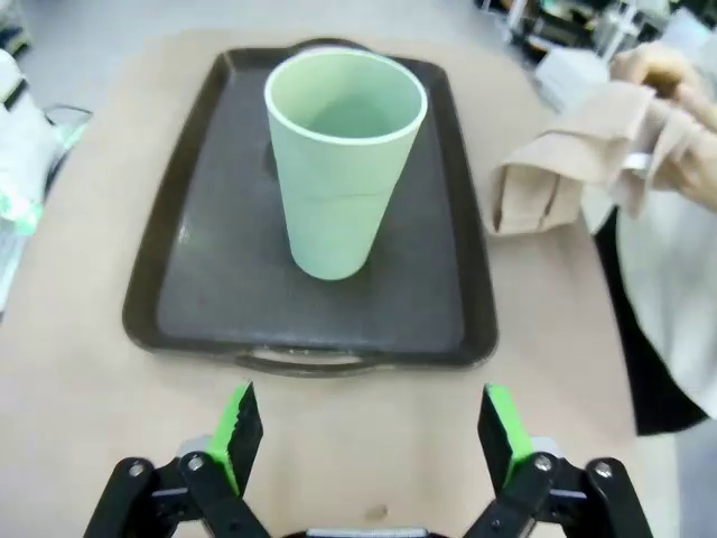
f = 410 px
What's the distance from my viewpoint to the spot at (x=319, y=465)?
10.1 inches
Please report the distance between the lens and the spot at (x=371, y=429).
10.7 inches
Find the distance between the green cup at (x=345, y=157) and the camera.
7.5 inches
Please identify which of the spot at (x=171, y=81) and the spot at (x=55, y=509) is nearest the camera.
The spot at (x=55, y=509)
Relative to the camera, is the spot at (x=313, y=206) nearer than the spot at (x=208, y=63)? (Y/N)
Y
What's the camera's distance to the spot at (x=132, y=239)?
12.7 inches
What distance separates the green cup at (x=345, y=157) from the spot at (x=55, y=509)?
12.9 inches
